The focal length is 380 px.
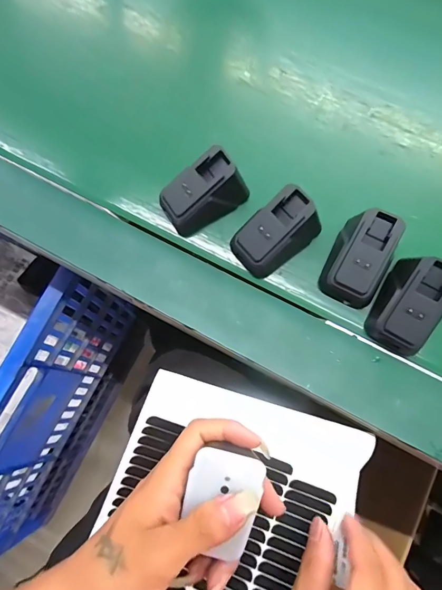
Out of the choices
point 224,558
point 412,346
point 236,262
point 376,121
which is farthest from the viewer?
point 376,121

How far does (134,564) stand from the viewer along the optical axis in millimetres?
210

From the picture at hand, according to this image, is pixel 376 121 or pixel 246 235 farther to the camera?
pixel 376 121

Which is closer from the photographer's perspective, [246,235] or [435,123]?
[246,235]

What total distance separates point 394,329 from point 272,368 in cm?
9.0

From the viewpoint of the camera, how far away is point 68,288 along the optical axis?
1.321ft

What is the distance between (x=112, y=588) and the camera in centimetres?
20.5

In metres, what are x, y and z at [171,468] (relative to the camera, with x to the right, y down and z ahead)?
(-0.031, 0.109, 0.239)

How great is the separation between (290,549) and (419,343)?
0.18 m

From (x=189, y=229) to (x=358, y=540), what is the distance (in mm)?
252

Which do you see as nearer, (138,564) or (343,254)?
(138,564)

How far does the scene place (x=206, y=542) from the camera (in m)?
0.22

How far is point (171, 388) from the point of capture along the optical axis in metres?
0.28

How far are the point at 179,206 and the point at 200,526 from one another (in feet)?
0.72

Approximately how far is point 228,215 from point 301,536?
0.827 feet

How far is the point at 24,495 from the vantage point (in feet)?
1.88

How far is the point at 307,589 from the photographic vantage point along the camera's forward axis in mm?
246

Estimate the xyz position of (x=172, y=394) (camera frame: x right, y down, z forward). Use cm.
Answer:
(-3.5, 7.3, 27.9)

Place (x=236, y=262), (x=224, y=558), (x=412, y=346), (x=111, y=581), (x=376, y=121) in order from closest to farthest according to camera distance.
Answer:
(x=111, y=581), (x=224, y=558), (x=412, y=346), (x=236, y=262), (x=376, y=121)

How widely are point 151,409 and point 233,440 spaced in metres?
0.07

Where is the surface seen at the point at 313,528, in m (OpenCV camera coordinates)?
(0.066, 0.166, 0.270)

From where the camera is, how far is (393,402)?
0.27 metres

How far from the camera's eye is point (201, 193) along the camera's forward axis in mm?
290
